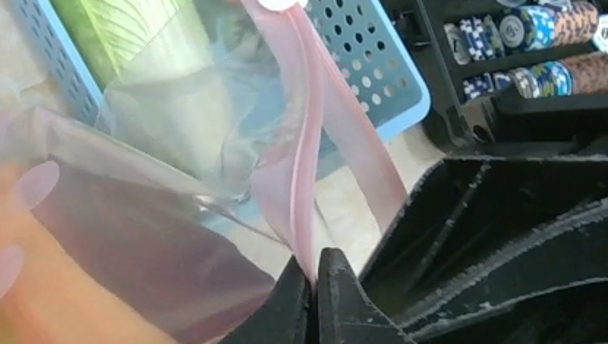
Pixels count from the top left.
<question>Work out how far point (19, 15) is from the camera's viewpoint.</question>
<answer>415 mm</answer>
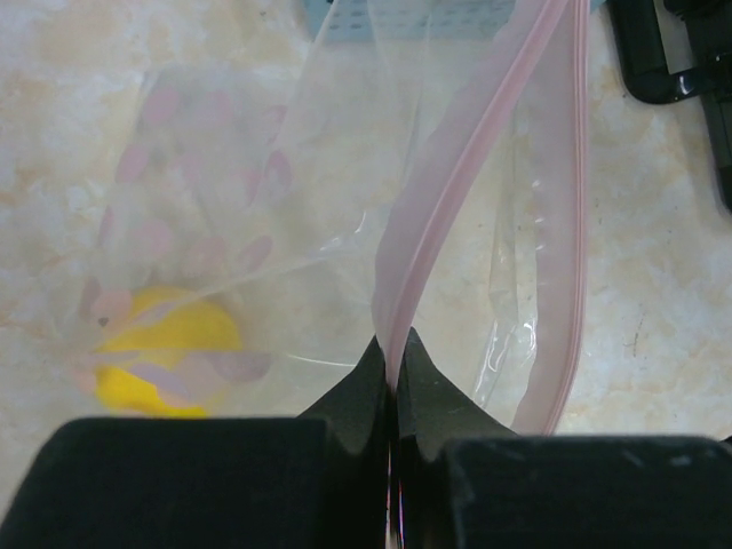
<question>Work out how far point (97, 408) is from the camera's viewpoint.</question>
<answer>321 mm</answer>
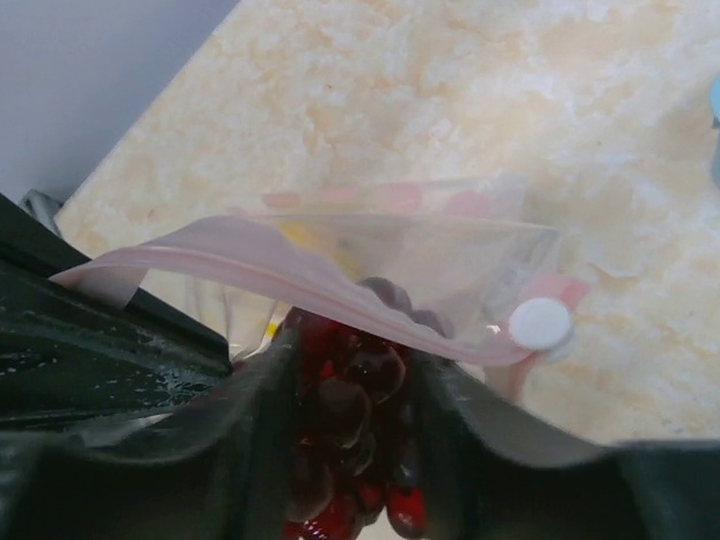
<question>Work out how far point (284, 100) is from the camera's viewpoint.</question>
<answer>446 mm</answer>
